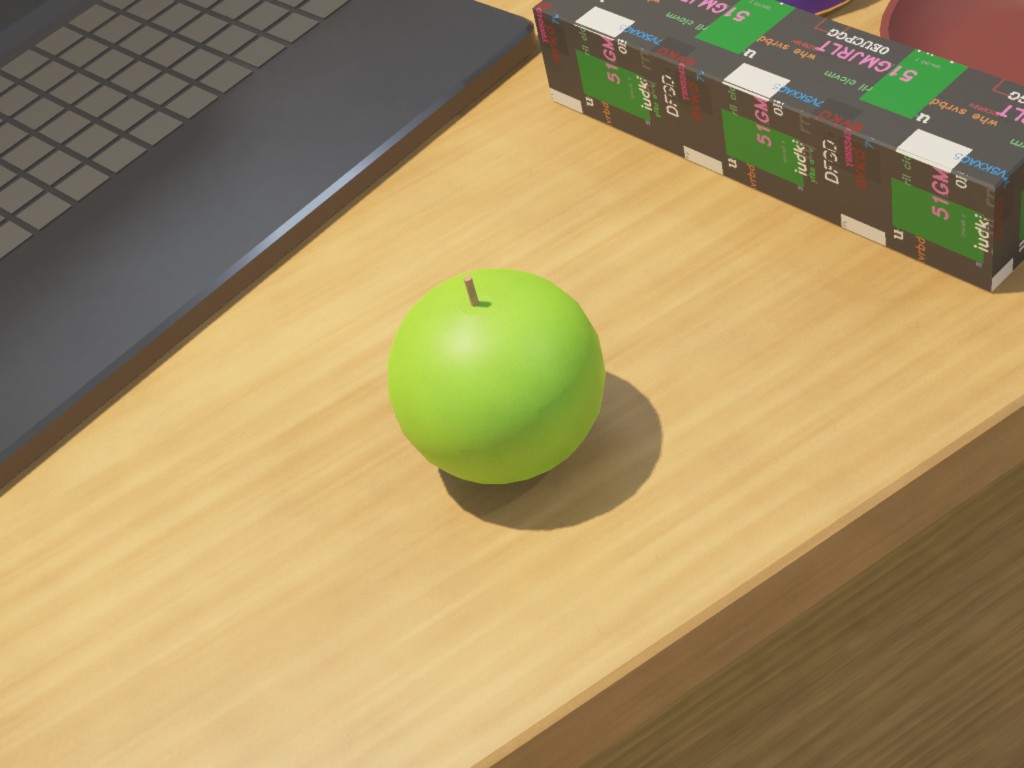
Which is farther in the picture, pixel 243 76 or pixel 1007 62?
pixel 243 76

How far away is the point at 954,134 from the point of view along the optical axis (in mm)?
477

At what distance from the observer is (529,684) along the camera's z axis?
0.42m

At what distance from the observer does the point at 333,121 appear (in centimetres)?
60.1

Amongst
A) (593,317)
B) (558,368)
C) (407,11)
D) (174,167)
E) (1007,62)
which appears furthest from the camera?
(407,11)

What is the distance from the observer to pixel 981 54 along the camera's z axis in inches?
22.23

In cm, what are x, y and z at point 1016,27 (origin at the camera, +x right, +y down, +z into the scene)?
(18.5, -13.1, 57.1)

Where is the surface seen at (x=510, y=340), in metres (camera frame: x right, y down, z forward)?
(0.000, -0.012, 0.434)

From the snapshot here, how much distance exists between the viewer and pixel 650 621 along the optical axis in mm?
429

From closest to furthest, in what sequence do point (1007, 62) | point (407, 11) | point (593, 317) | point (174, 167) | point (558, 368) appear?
point (558, 368), point (593, 317), point (1007, 62), point (174, 167), point (407, 11)

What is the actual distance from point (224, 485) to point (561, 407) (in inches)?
4.84

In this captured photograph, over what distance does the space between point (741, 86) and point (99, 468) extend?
0.25 metres

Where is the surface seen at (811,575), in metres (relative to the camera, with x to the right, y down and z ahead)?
(0.086, 0.055, 0.446)

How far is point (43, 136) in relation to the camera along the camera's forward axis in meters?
0.63

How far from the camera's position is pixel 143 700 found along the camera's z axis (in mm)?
444

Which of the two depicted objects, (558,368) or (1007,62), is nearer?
(558,368)

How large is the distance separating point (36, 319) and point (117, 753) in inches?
7.23

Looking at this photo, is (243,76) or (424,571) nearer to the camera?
(424,571)

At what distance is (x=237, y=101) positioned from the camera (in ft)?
2.05

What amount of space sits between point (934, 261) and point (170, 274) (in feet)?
0.86

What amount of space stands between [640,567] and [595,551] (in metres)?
0.01

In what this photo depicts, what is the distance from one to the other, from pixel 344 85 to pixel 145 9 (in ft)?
0.42

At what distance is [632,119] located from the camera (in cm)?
57.1
